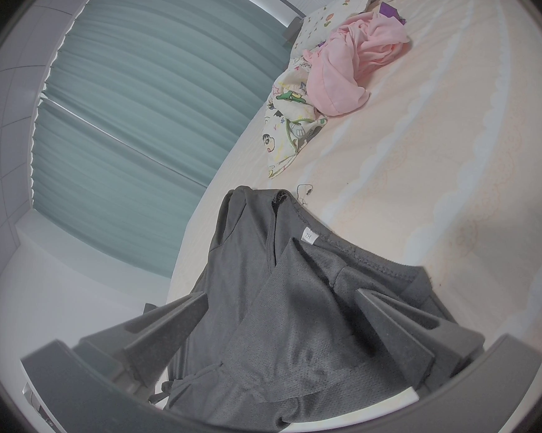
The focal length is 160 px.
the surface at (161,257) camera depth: 1902 mm
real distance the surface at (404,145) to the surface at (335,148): 85 mm
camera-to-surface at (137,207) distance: 1499 mm
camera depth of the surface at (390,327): 52 mm
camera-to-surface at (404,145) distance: 105 mm
